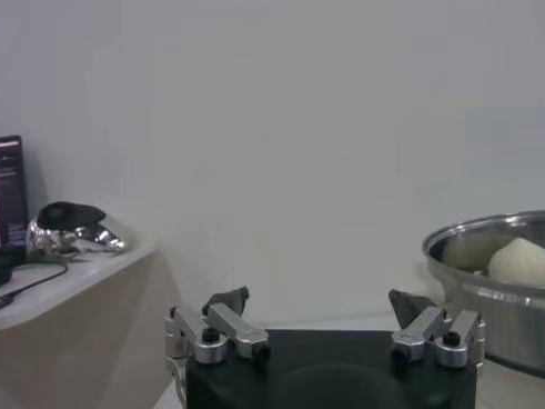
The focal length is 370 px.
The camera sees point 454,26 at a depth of 626 mm.
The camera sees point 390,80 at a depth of 660 mm.
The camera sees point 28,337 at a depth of 879 mm.
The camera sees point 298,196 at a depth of 719 mm.
